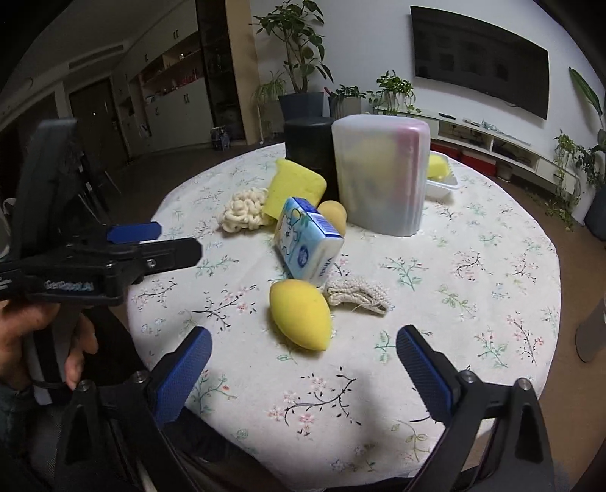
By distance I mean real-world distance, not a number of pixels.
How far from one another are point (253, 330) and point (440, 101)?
7.474 ft

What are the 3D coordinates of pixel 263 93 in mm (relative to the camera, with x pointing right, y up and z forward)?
(-414, 1738, 1891)

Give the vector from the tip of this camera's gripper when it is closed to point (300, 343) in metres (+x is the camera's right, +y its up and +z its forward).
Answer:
(-0.004, -0.017, 0.019)

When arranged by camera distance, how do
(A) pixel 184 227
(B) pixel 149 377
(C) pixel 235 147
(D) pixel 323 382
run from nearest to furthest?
(B) pixel 149 377 → (D) pixel 323 382 → (A) pixel 184 227 → (C) pixel 235 147

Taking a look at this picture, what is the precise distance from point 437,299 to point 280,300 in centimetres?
13.8

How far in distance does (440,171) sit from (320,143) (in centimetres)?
23.8

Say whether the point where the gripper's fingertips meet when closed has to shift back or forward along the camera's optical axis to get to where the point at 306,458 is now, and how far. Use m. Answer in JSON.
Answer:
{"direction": "back", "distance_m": 0.026}

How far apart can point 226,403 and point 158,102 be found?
13.141 ft

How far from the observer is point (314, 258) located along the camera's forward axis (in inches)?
7.08

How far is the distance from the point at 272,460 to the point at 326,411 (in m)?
0.049

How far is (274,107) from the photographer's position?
6.751 feet

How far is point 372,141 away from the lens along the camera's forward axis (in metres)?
0.196

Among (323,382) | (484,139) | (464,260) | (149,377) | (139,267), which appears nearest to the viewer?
(149,377)

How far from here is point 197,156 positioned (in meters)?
2.339

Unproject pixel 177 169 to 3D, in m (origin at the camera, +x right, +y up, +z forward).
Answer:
(-1.368, 1.005, 2.094)

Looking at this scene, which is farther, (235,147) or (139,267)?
(235,147)

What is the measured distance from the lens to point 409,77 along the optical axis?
138.2cm

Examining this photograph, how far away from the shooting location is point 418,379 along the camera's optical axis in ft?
0.267

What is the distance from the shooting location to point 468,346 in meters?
0.143

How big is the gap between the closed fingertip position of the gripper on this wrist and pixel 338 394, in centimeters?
5.5

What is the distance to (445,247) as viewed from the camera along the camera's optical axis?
228mm

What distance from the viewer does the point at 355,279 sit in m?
0.175

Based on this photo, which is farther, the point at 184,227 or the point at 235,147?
the point at 235,147

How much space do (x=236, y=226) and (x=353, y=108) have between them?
185.4 cm

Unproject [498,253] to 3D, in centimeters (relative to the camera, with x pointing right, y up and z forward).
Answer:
(23.9, 1.1, 21.1)

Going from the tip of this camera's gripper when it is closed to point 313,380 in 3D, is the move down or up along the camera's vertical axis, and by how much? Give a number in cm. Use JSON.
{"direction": "down", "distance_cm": 4.3}

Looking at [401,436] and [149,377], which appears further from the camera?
[401,436]
